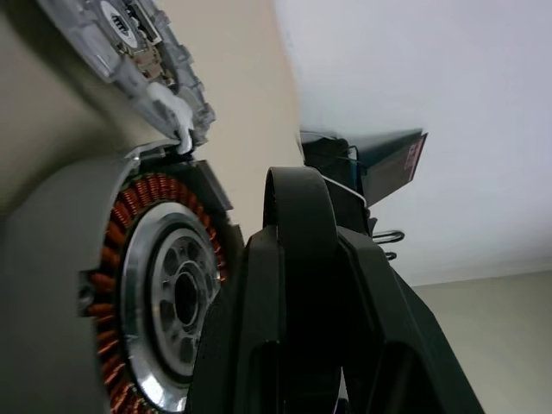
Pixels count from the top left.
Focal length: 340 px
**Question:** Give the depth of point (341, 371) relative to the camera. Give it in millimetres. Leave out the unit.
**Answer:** 76

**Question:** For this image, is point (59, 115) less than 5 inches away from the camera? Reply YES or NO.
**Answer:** YES

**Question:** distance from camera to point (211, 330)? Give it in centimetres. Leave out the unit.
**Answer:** 6.5

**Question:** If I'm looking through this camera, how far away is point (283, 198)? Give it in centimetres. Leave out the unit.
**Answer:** 9.0

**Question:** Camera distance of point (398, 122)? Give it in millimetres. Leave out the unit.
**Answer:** 863

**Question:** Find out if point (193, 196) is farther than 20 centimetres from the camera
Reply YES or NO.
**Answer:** NO

